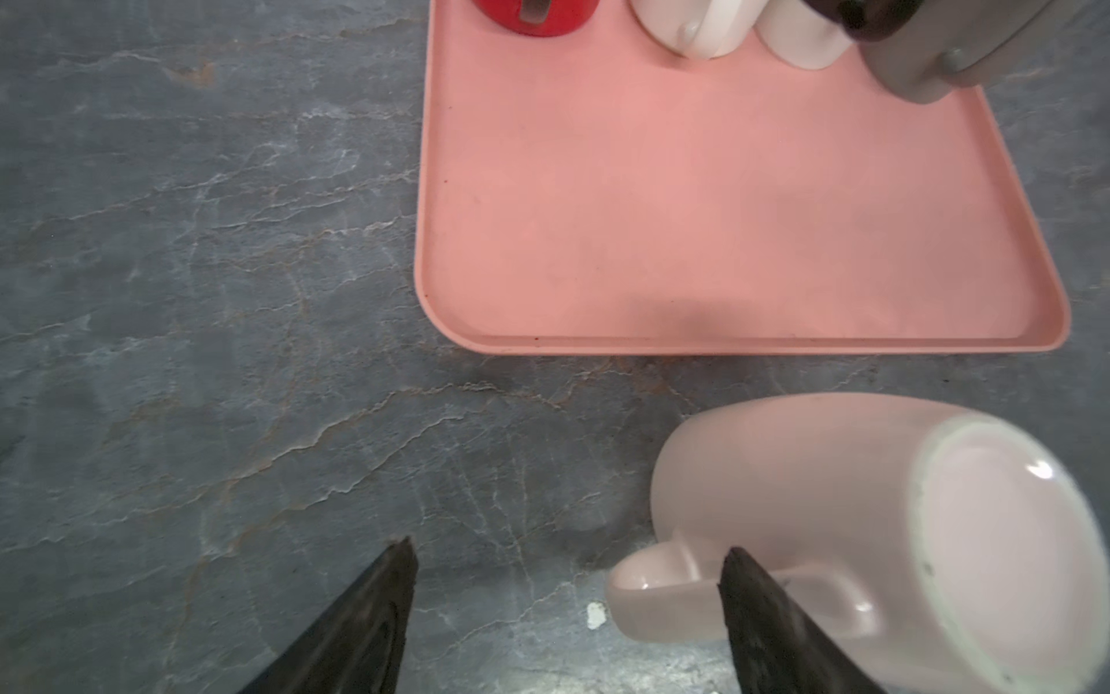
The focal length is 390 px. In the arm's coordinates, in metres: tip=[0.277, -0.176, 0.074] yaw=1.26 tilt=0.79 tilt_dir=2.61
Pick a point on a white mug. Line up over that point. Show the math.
White mug: pixel (911, 514)
Where the gripper would land: (529, 527)
Gap right in the picture ≈ 0.067 m
Gap up in the picture ≈ 0.012 m
Picture right, in the arm's axes = (cos(yaw), sin(yaw)) = (cos(1.26), sin(1.26)) = (0.306, 0.952)
Picture up, in the arm's axes = (-sin(yaw), cos(yaw)) = (-0.952, 0.306)
Move = gap right · picture right + gap up · picture up = 0.067 · (0.306, 0.952) + 0.012 · (-0.952, 0.306) = (0.009, 0.067) m
Target = tip + move = (0.277, -0.176) + (0.009, 0.067) = (0.286, -0.109) m
Distance to move = √(0.009² + 0.067²) = 0.068 m
Lined up already (within 0.02 m)? 0.068 ≥ 0.02, so no
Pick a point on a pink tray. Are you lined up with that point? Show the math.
Pink tray: pixel (661, 203)
Where the gripper would land: (529, 527)
Gap right in the picture ≈ 0.068 m
Gap up in the picture ≈ 0.150 m
Picture right, in the arm's axes = (cos(yaw), sin(yaw)) = (cos(1.26), sin(1.26)) = (0.306, 0.952)
Picture up, in the arm's axes = (-sin(yaw), cos(yaw)) = (-0.952, 0.306)
Move = gap right · picture right + gap up · picture up = 0.068 · (0.306, 0.952) + 0.150 · (-0.952, 0.306) = (-0.122, 0.111) m
Target = tip + move = (0.277, -0.176) + (-0.122, 0.111) = (0.155, -0.065) m
Distance to move = √((-0.122)² + 0.111²) = 0.165 m
Lined up (within 0.02 m)? 0.165 ≥ 0.02, so no
